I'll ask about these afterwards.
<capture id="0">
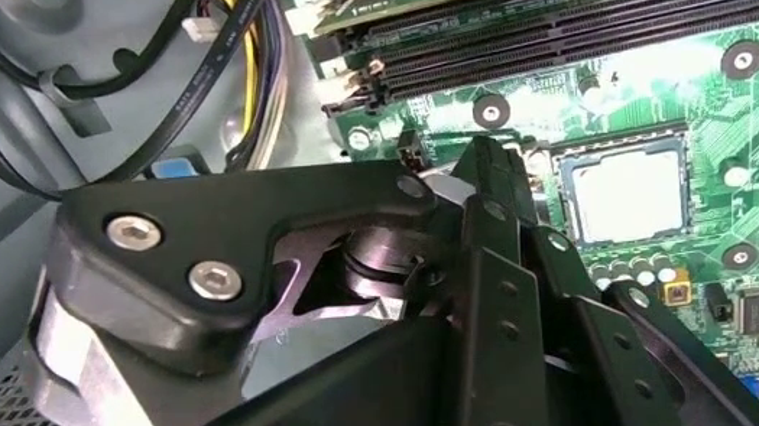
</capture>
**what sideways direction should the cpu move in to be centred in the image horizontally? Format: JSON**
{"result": "left"}

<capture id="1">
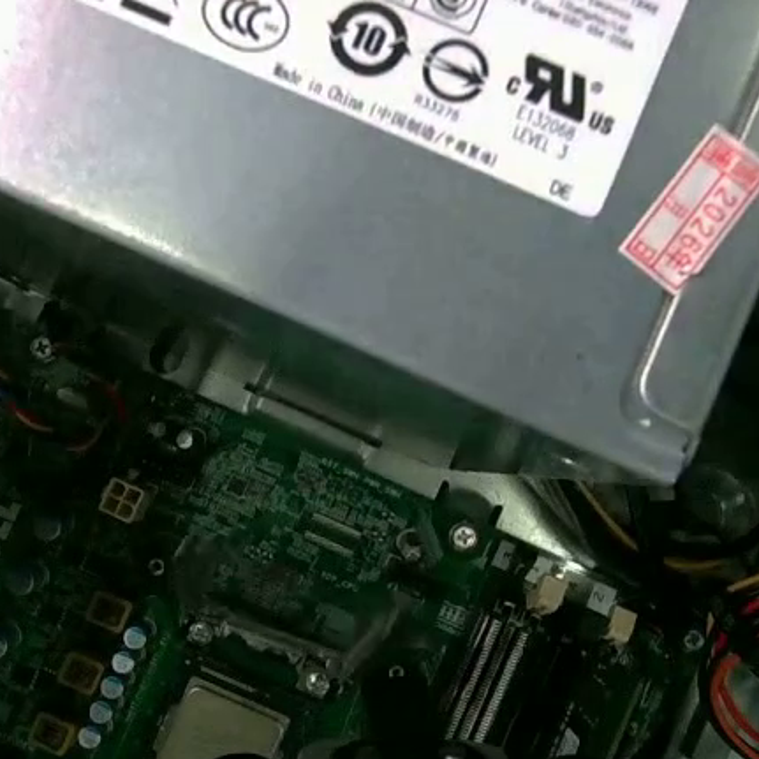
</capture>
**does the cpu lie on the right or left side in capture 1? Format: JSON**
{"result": "left"}

